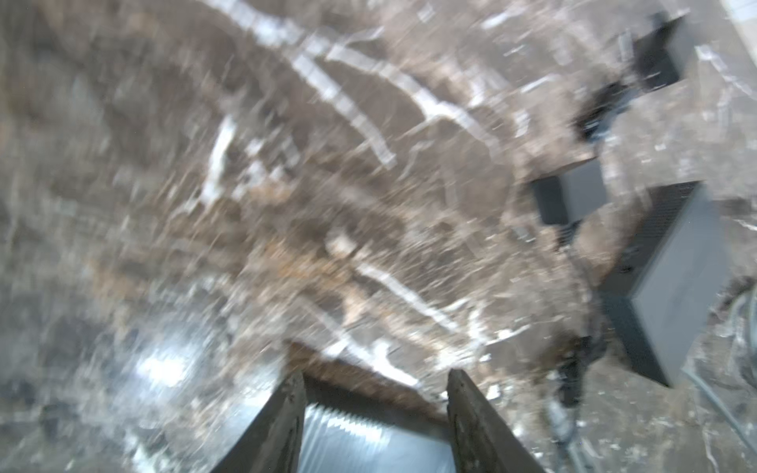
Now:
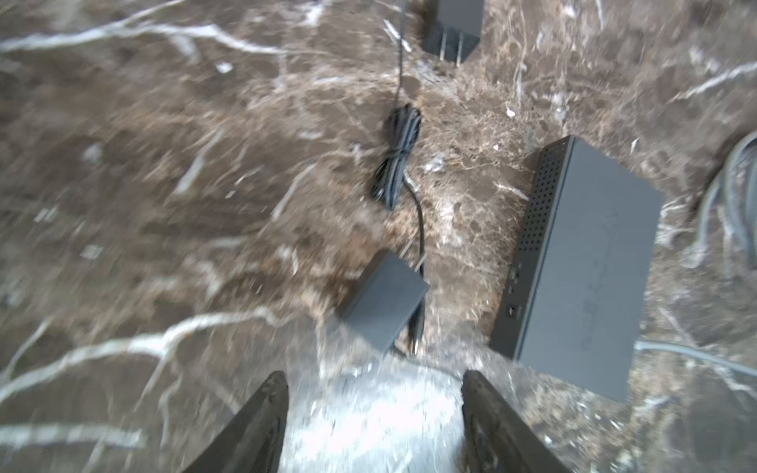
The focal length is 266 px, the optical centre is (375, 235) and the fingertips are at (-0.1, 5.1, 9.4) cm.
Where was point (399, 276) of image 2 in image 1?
[585, 190]
